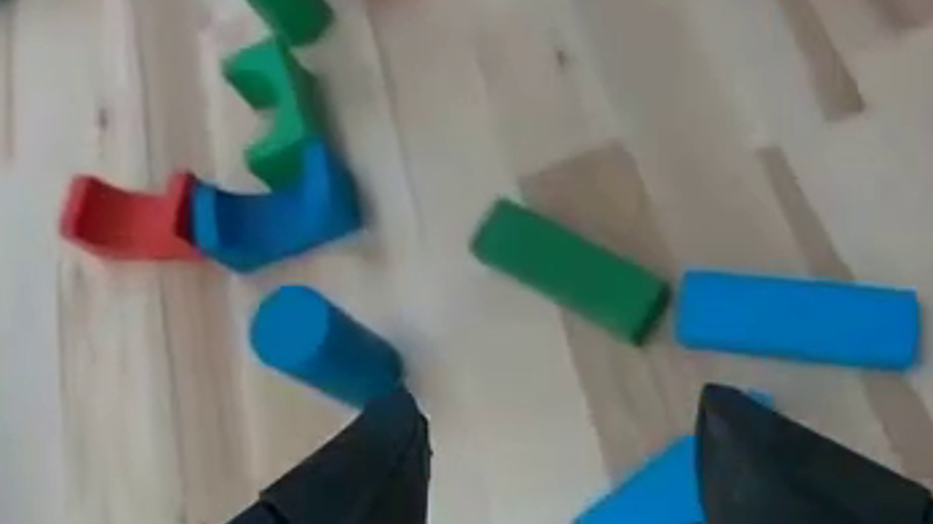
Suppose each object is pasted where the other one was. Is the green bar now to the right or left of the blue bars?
Right
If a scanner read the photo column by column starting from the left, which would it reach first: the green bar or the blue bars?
The green bar
